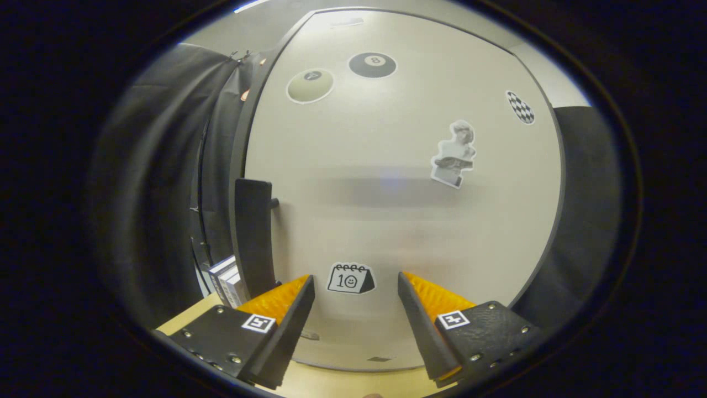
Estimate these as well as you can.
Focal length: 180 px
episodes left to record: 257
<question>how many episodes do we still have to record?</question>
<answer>257 episodes</answer>
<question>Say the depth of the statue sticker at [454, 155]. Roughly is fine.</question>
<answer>Approx. 12 cm.</answer>
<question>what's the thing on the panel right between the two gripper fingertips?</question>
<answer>a desk calendar sticker</answer>
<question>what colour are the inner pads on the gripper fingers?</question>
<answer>The inner pads are orange.</answer>
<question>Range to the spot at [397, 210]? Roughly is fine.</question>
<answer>Approx. 13 cm.</answer>
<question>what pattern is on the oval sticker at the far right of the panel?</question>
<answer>It has a black and white checkered pattern.</answer>
